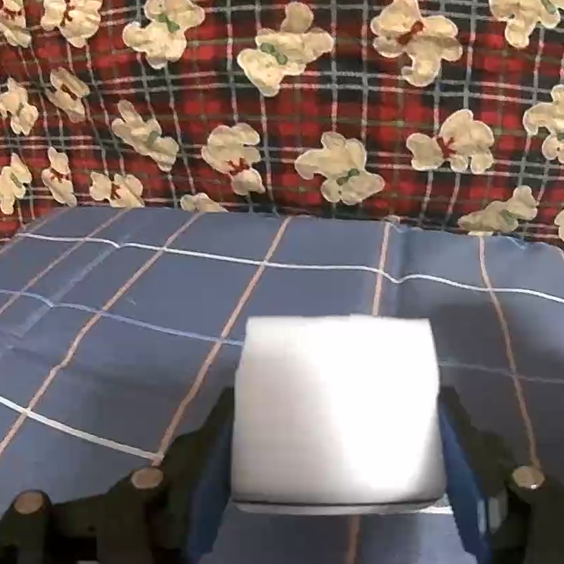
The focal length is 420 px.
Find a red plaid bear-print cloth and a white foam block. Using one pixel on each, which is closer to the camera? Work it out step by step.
Red plaid bear-print cloth: pixel (488, 27), depth ≈ 26.6 cm
White foam block: pixel (336, 398), depth ≈ 10.6 cm
Depths: 10.6 < 26.6
Closer: white foam block
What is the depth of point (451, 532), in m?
0.148
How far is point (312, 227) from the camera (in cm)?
37.0
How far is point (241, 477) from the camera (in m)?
0.092
